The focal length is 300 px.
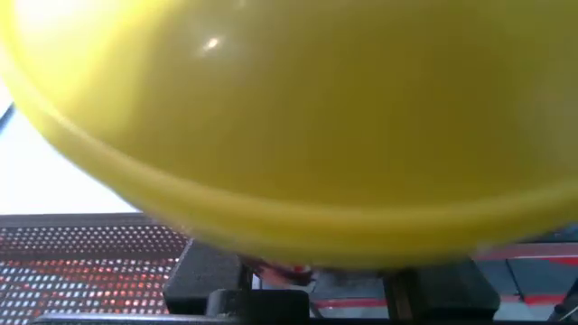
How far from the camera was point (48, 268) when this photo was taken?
0.403 meters

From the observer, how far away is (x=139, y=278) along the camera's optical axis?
40.1 centimetres

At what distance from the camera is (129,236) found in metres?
0.384

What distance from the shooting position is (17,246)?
1.258ft

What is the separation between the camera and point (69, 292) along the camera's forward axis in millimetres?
393

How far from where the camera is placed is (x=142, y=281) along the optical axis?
0.400m

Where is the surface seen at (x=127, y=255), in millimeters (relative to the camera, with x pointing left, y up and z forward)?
(224, -124, 404)

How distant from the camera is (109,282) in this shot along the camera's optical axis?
0.399 m

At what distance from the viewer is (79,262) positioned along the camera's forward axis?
1.333 feet

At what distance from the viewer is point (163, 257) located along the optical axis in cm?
41.0
